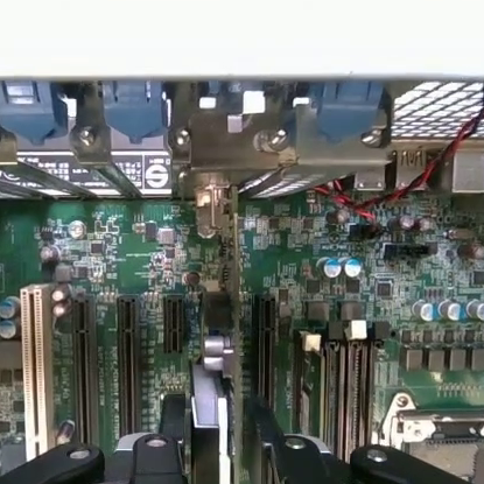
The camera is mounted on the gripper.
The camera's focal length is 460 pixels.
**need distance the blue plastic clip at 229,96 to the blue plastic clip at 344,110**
24 mm

